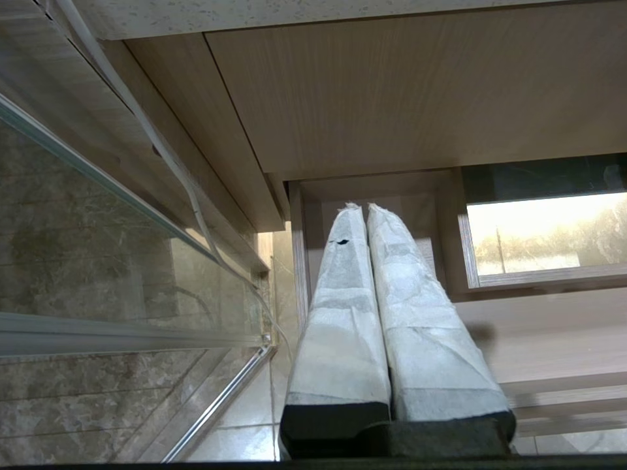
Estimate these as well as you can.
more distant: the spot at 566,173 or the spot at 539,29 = the spot at 566,173
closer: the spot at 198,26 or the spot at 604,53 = the spot at 198,26
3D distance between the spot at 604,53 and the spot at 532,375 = 55.5 cm
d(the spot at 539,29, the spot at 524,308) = 55.2 cm
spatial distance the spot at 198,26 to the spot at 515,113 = 35.0 cm
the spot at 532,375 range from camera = 71.6 cm
